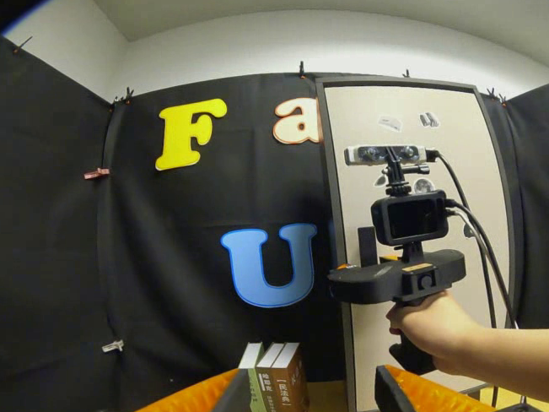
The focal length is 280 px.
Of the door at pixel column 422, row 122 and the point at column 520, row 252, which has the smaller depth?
That's the door at pixel column 422, row 122.
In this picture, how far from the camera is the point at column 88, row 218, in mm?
That's 778 millimetres.
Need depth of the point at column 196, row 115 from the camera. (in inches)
Roughly 38 inches from the viewpoint.
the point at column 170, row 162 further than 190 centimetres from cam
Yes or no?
No.
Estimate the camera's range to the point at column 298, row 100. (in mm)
I'd say 976 millimetres.
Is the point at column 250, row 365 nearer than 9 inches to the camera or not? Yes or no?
No.
